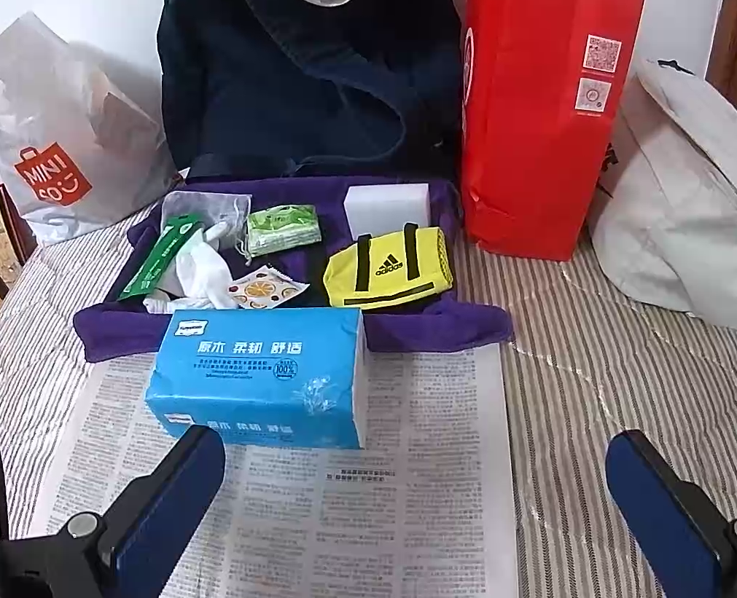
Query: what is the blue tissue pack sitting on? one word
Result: newspaper
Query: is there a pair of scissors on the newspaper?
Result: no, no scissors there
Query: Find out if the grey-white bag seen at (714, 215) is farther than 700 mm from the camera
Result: No
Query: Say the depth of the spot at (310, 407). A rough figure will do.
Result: 281 mm
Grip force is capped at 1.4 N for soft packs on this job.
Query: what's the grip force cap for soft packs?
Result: 1.4 N
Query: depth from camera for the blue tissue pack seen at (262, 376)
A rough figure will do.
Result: 294 mm
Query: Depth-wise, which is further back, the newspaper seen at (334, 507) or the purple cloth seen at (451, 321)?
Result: The purple cloth
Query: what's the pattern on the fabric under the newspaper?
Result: thin stripes
